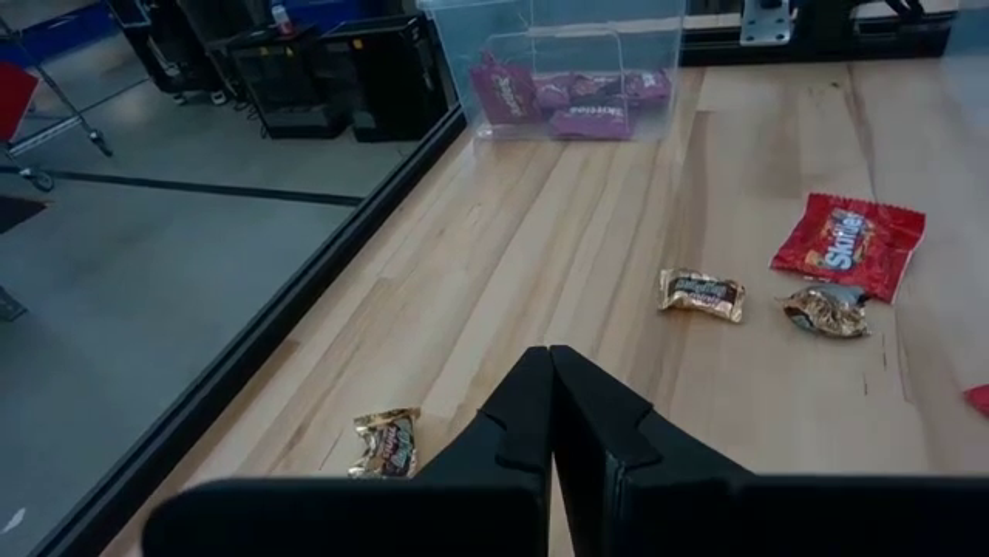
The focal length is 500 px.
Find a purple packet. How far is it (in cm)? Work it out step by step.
Location: (502, 82)
Edges: (499, 63), (510, 122)
Size in pixels = √((510 − 499)² + (122 − 63)²) = 60 px
Physical size ≈ 6.0 cm
Distance = focal length × physical size / size in pixels = 500 × 6.0 / 60 = 50.0 cm
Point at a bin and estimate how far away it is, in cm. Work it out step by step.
Location: (561, 62)
Edges: (452, 70), (676, 70)
Size in pixels = 676 − 452 = 224 px
Physical size ≈ 21.5 cm
Distance = focal length × physical size / size in pixels = 500 × 21.5 / 224 = 48.0 cm
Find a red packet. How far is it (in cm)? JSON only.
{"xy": [853, 240], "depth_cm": 32.4}
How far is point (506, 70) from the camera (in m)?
0.487
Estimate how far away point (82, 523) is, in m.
0.269
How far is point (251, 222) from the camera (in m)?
2.264
